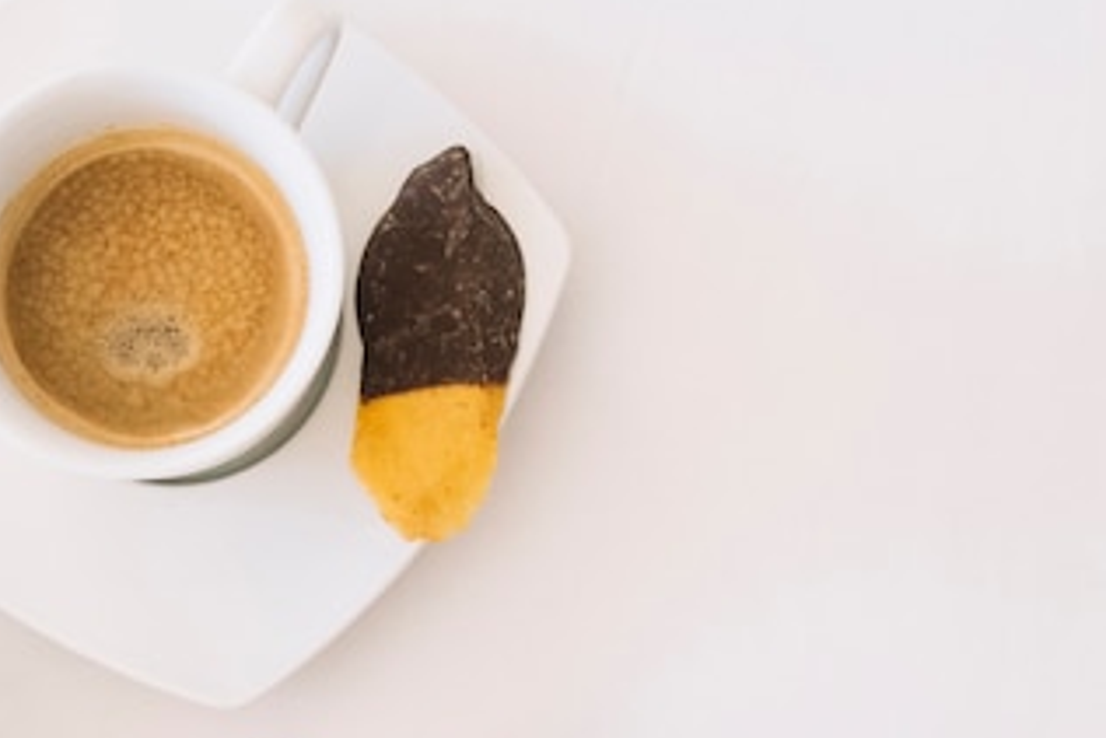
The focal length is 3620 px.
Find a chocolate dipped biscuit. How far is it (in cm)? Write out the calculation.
Location: (435, 348)
Endpoints: (418, 540), (453, 148)
Apparent size = √((453 - 418)² + (540 - 148)²) = 394 px
True size ≈ 8.2 cm
Depth = focal length × true size / apparent size = 3620 × 8.2 / 394 = 75.3 cm
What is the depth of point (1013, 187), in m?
0.786
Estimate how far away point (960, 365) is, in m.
0.785
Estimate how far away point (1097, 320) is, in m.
0.785
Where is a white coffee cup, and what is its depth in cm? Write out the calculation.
Location: (148, 264)
Endpoints: (22, 449), (316, 8)
Apparent size = √((316 - 22)² + (449 - 8)²) = 530 px
True size ≈ 11.2 cm
Depth = focal length × true size / apparent size = 3620 × 11.2 / 530 = 76.5 cm
